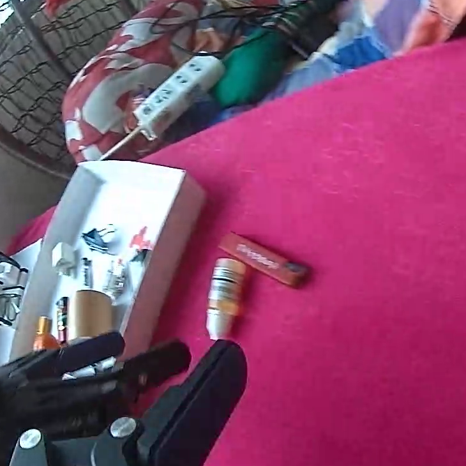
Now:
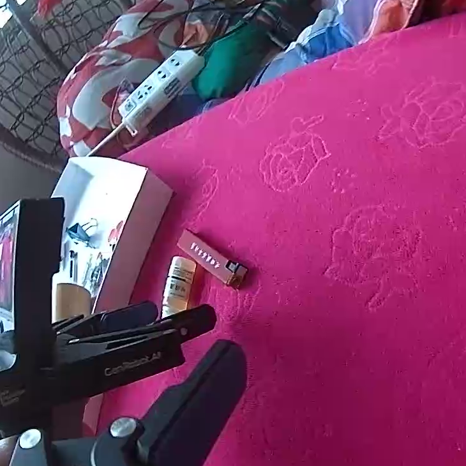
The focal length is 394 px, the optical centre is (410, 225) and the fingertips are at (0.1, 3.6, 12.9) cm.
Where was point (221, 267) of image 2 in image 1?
[279, 267]
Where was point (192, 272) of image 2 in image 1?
[241, 273]
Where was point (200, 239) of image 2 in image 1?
[248, 241]
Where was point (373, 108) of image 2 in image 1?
[421, 116]
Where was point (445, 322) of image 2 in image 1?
out of view
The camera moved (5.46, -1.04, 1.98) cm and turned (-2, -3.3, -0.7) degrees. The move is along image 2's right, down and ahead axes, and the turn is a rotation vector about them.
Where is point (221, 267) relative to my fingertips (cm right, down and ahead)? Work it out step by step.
In image 1: (279, 267)
Lens distortion: too large to triangulate
Depth by eye ≈ 25.4 cm
Right of the camera ≈ -13.3 cm
Down from the camera ≈ 3.0 cm
Offset = (right, down, depth) - fingertips = (-13.3, 3.0, 25.4) - (0.1, 3.6, 12.9) = (-13.4, -0.6, 12.5) cm
Between the fingers? no
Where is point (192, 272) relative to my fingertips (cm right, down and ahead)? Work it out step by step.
In image 1: (241, 273)
Lens distortion: too large to triangulate
Depth by eye ≈ 26.7 cm
Right of the camera ≈ -16.7 cm
Down from the camera ≈ 3.6 cm
Offset = (right, down, depth) - fingertips = (-16.7, 3.6, 26.7) - (0.1, 3.6, 12.9) = (-16.8, 0.0, 13.8) cm
Between the fingers? no
